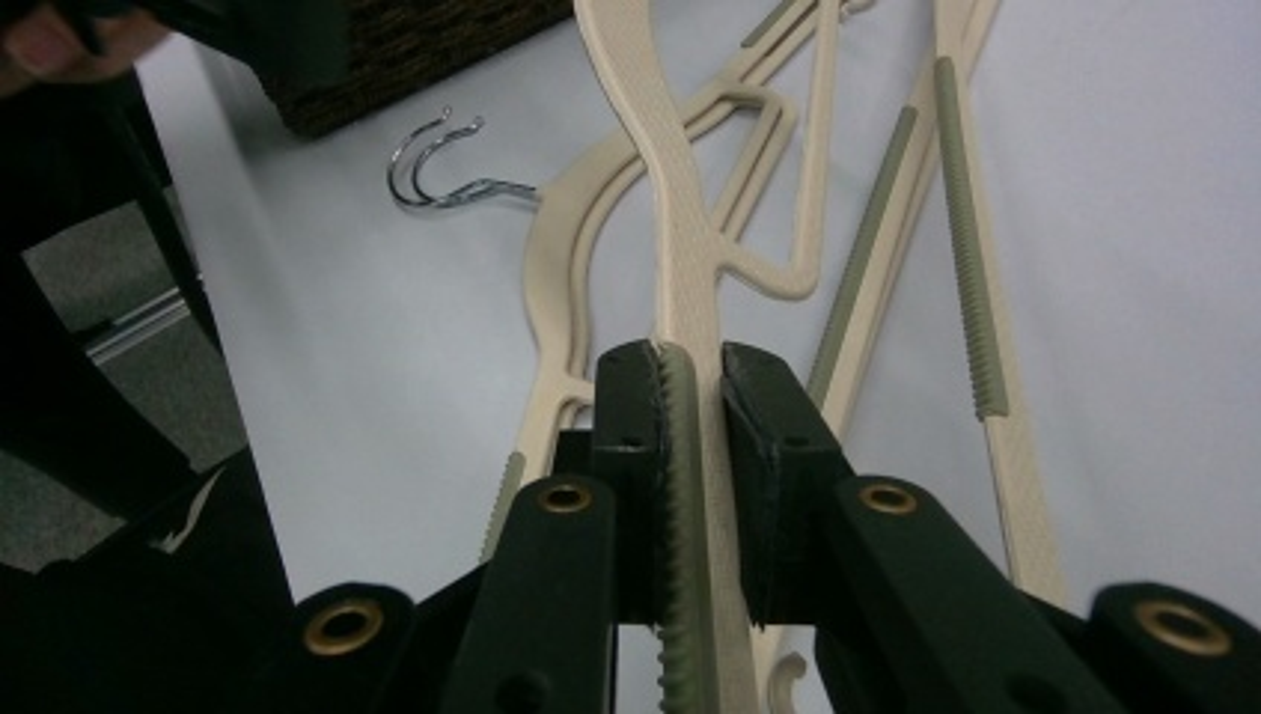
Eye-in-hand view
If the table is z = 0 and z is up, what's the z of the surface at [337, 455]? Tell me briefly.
It's 0 millimeters up.
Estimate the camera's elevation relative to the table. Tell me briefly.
The camera is at 176 millimeters.
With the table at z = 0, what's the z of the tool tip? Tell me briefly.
I'd estimate 77 millimeters.
